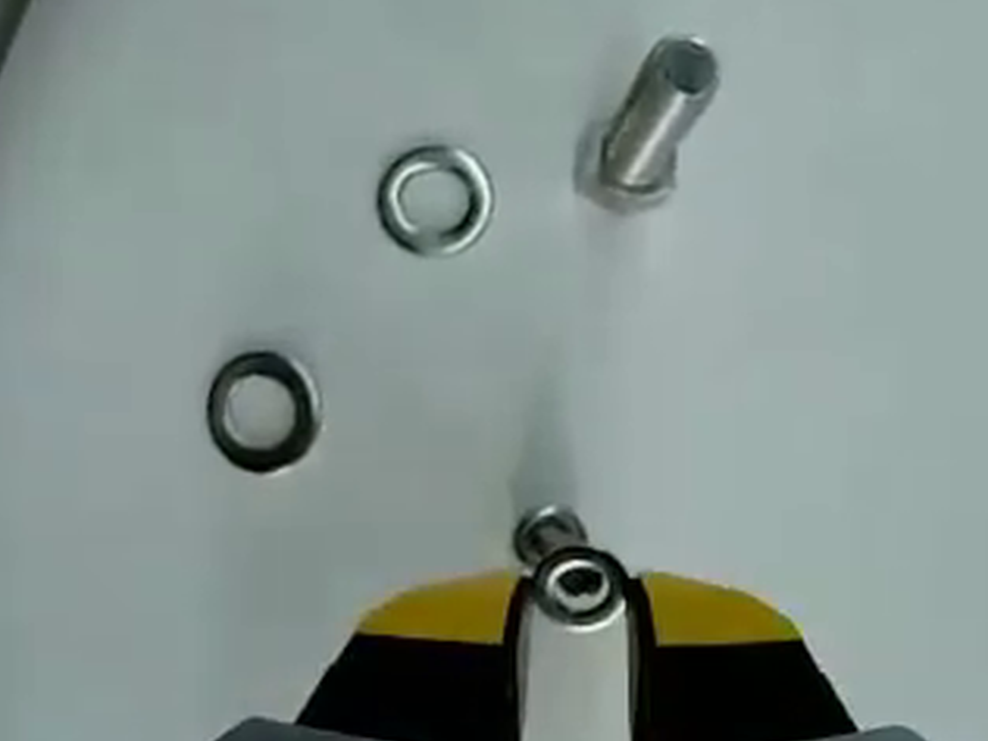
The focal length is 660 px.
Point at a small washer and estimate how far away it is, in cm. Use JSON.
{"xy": [436, 161], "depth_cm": 20.4}
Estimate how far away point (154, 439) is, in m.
0.174
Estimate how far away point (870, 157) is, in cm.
22.9
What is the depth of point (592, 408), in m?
0.195
